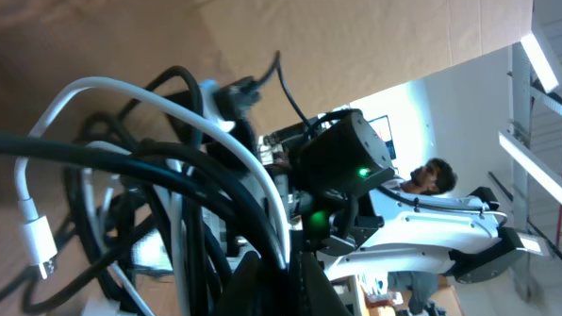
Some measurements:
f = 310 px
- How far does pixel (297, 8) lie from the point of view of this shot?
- I'd say 30.6 inches.
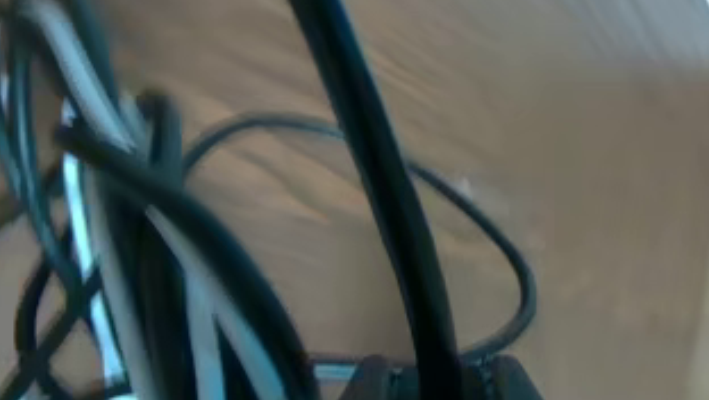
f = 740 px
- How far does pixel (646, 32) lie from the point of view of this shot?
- I'd say 24.4 inches.
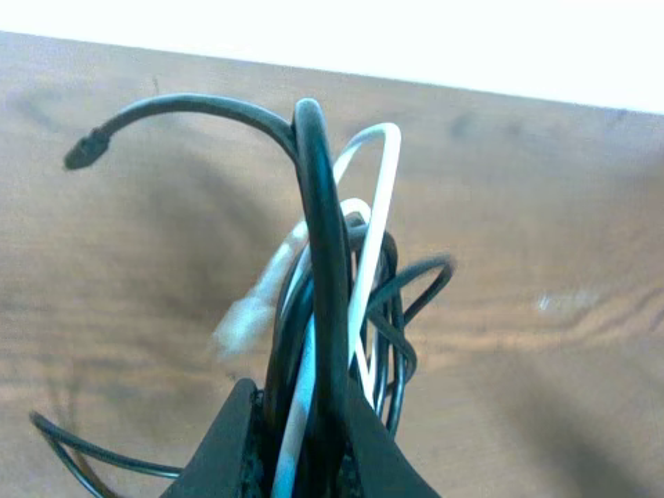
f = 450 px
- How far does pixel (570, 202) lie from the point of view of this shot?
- I'd say 21.7 inches.
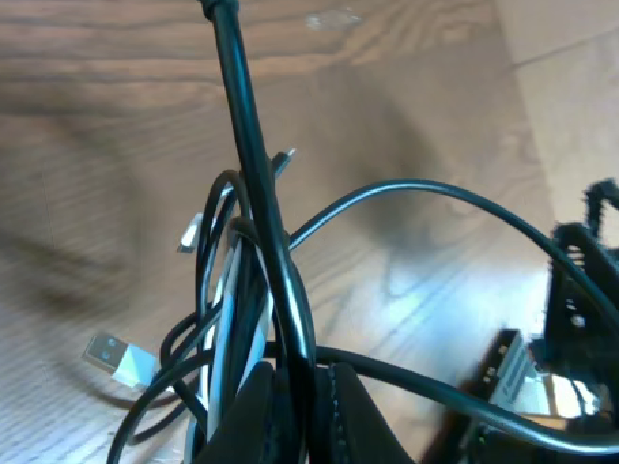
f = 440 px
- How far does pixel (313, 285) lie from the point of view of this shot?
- I'd say 13.8 inches.
